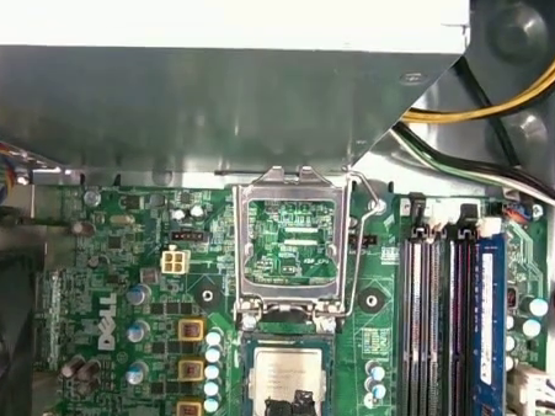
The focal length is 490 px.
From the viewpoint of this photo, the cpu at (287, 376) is 21.4 cm away.
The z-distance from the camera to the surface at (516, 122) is 24.1 cm.
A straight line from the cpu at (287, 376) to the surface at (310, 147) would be 10.6 cm long.
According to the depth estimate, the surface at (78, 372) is 20.8 cm from the camera.
